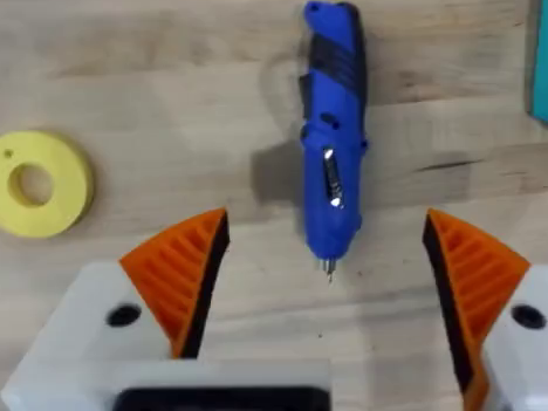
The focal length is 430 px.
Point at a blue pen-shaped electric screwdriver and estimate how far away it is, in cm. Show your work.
Position in the image: (334, 81)
Edge pixels: (301, 139), (365, 139)
Span in the image = 365 - 301 = 64 px
Actual span ≈ 5.2 cm
Distance from the camera = focal length · actual span / span in the image = 430 · 5.2 / 64 = 34.9 cm
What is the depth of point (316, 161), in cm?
34.3
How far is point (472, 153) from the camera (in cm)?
39.0
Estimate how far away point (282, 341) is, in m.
0.41
